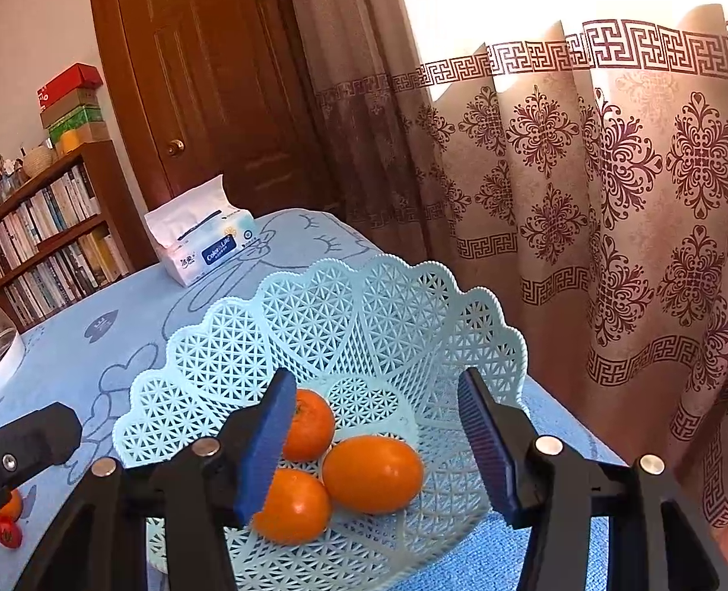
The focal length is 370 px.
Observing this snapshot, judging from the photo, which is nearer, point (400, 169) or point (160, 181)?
point (400, 169)

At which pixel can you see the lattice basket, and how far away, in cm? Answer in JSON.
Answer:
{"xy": [378, 312], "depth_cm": 24.1}

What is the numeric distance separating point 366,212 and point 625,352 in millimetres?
865

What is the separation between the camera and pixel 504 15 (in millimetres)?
391

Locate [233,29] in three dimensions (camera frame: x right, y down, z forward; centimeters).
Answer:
(-50.7, -100.3, 105.0)

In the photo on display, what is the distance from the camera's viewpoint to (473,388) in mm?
103

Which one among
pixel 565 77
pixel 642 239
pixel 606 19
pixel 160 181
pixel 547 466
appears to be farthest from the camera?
pixel 160 181

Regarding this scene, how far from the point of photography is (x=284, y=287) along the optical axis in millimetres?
256

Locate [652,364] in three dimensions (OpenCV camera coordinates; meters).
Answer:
(0.425, 0.106, 0.407)

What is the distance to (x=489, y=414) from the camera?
0.089 m

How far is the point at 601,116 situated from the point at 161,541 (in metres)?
0.455

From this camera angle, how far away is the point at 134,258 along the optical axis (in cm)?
115.7

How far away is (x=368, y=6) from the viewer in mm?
777

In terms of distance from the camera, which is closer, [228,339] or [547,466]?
[547,466]

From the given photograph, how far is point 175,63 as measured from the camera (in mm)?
1049

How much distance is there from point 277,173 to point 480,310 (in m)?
1.328

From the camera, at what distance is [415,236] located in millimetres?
1109

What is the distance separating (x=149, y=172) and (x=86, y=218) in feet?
1.044
